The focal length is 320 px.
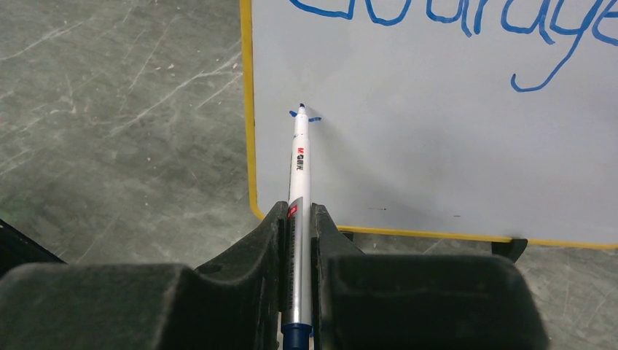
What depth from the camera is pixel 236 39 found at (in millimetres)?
346

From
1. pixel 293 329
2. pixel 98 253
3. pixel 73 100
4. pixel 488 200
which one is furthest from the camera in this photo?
pixel 73 100

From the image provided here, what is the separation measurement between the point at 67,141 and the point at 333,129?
0.28 m

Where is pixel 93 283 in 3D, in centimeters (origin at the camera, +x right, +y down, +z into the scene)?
(-2.4, 1.2, 3.5)

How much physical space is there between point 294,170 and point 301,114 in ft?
0.16

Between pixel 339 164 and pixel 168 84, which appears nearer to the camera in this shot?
pixel 339 164

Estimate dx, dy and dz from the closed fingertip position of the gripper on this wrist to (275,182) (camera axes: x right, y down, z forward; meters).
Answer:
(-0.025, -0.012, 0.099)

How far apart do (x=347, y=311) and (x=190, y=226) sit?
0.30 m

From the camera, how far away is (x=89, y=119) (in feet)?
1.04

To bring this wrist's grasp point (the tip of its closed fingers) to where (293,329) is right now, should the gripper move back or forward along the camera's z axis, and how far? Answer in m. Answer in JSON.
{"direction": "back", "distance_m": 0.050}

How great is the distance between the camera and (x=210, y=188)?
1.017ft

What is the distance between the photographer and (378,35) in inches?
7.02

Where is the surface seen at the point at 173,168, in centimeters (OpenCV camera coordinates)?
(-14.0, -0.6, 31.2)

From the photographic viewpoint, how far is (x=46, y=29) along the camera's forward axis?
1.105 ft

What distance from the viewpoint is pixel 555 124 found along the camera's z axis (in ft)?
0.69

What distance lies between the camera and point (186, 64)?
1.105 ft

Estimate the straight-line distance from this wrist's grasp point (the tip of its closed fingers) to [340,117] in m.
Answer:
0.09

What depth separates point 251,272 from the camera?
0.238ft

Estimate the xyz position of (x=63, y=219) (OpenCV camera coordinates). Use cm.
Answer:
(-23.8, 4.4, 29.6)

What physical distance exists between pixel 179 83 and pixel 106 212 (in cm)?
14.7

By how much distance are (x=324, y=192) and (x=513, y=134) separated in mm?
141

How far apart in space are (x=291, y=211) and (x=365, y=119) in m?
0.10

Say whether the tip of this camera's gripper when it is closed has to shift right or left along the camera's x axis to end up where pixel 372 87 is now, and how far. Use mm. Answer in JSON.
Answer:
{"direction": "right", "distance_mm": 41}

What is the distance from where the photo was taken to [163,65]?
33.5 centimetres

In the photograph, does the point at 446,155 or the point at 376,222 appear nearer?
the point at 446,155

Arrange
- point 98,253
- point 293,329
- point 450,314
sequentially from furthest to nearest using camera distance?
point 98,253, point 293,329, point 450,314
